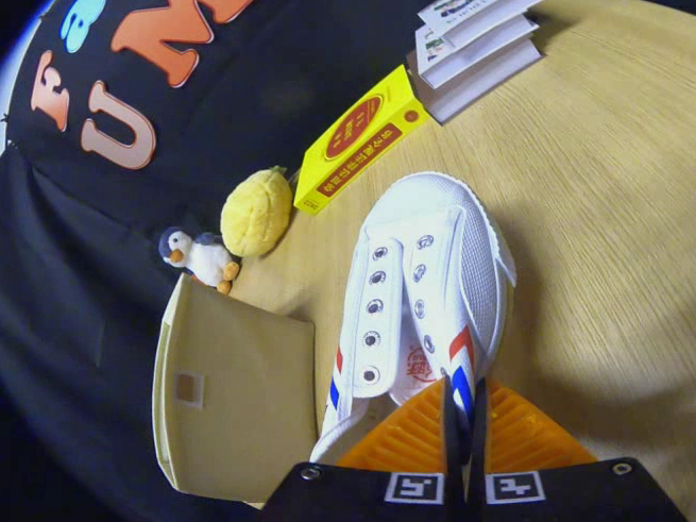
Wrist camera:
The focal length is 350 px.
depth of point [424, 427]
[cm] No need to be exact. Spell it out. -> Eleven centimetres
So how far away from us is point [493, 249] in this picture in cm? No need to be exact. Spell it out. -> Fifteen centimetres
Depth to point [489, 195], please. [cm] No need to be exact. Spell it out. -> Twenty-seven centimetres
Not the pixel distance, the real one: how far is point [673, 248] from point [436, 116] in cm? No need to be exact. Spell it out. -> Thirty-four centimetres
